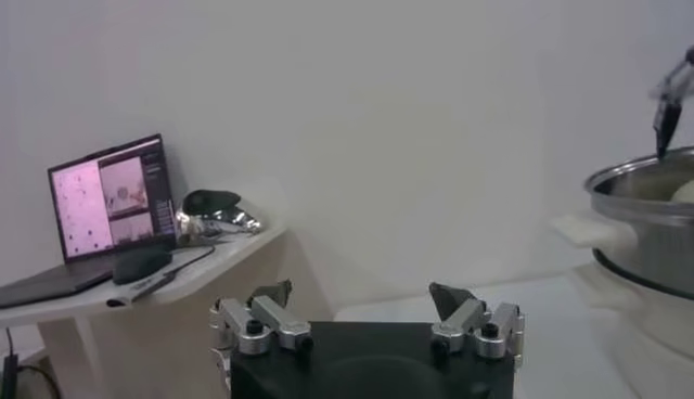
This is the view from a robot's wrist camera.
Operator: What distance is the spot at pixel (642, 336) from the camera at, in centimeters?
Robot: The spot at pixel (642, 336) sits about 32.0 cm away.
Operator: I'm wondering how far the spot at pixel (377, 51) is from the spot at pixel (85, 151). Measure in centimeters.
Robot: ~79.4 cm
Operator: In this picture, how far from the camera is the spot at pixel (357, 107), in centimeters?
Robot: 71.7 cm.
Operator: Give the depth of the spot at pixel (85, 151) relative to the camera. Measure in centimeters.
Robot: Estimated at 91.9 cm.
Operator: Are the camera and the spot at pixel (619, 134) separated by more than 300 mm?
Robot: yes
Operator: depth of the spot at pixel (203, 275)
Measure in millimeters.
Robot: Around 509 mm.
